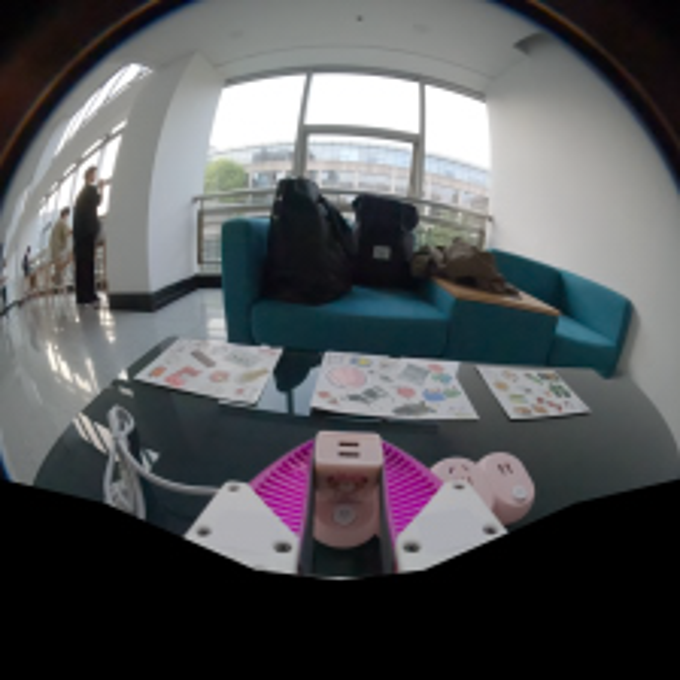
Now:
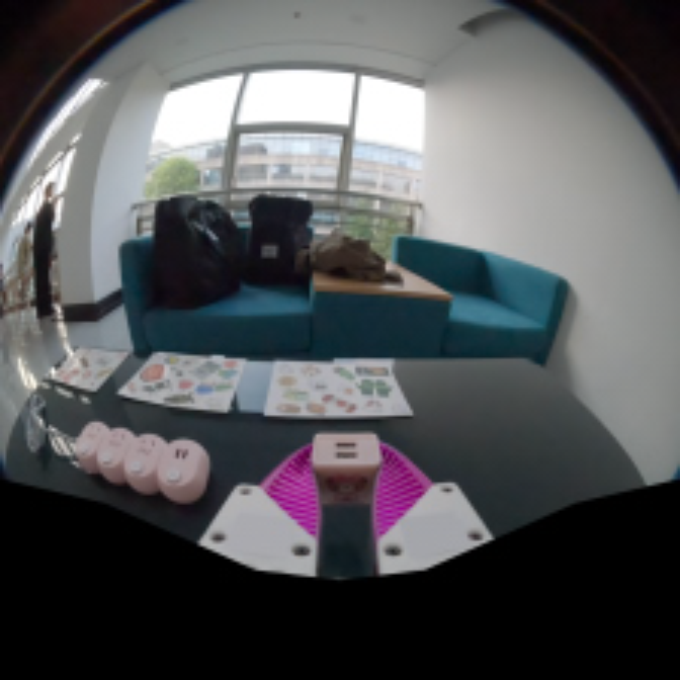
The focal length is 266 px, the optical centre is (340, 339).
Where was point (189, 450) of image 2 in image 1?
[505, 461]
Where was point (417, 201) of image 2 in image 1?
[487, 215]
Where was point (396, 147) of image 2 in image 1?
[464, 159]
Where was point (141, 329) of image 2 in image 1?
[245, 322]
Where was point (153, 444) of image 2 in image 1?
[460, 467]
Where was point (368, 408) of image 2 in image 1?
[565, 406]
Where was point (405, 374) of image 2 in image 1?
[566, 379]
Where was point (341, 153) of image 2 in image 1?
[411, 161]
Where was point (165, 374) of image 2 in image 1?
[362, 377]
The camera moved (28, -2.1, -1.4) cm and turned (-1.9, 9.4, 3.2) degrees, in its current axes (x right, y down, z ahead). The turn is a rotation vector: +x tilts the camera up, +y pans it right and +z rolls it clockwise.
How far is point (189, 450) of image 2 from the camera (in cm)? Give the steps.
In image 1: (505, 461)
Lens distortion: too large to triangulate
Estimated depth ≈ 22.6 cm
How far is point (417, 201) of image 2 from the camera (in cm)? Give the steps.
In image 1: (487, 215)
Lens distortion: too large to triangulate
Estimated depth ≈ 246.1 cm
